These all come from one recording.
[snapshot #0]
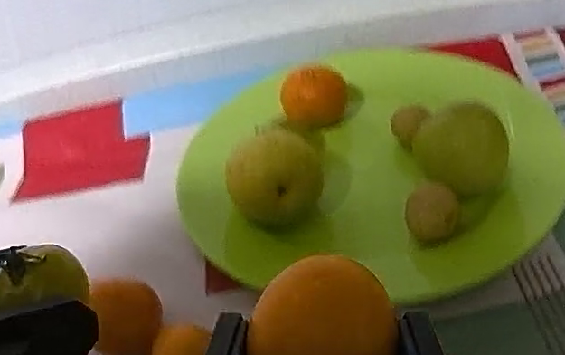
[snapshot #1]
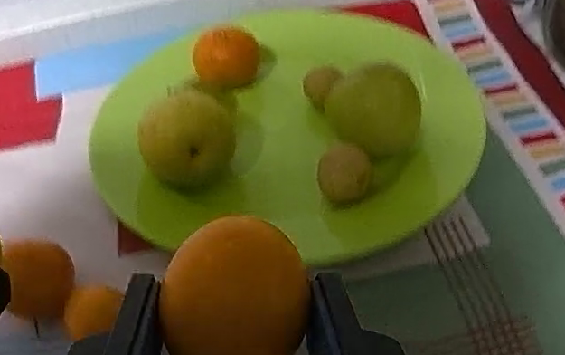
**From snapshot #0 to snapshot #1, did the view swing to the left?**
No.

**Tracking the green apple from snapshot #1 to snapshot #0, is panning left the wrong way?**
Yes.

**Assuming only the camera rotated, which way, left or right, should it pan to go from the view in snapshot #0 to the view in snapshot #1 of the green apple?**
Right.

